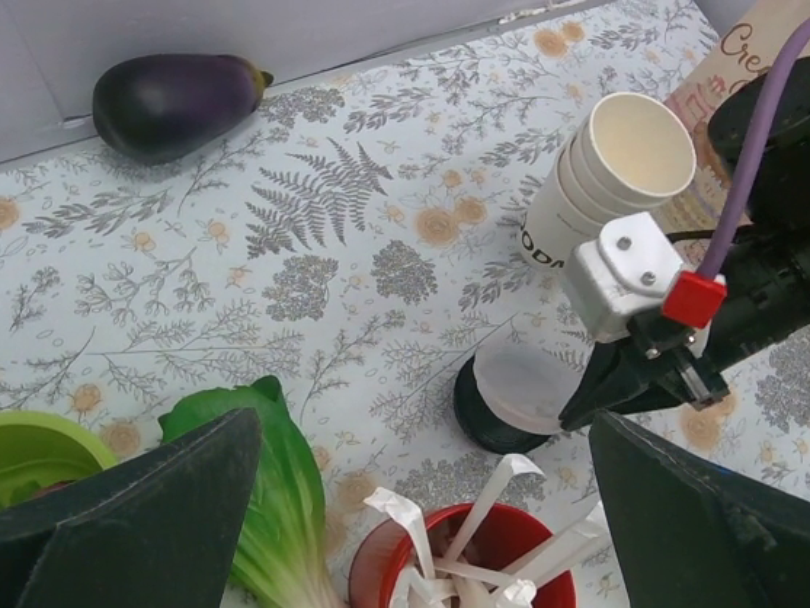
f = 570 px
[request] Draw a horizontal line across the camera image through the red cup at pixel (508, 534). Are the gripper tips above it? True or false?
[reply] True.
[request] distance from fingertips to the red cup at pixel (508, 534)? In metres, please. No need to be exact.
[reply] 0.22 m away.
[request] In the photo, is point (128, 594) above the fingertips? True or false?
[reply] False.
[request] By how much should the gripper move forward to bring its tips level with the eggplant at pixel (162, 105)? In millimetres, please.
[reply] Roughly 335 mm ahead of the tips.
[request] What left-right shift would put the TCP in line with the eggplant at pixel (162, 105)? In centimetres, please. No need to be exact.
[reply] My estimate is 20 cm to the left.
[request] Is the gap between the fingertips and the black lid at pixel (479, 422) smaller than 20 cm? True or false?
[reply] False.
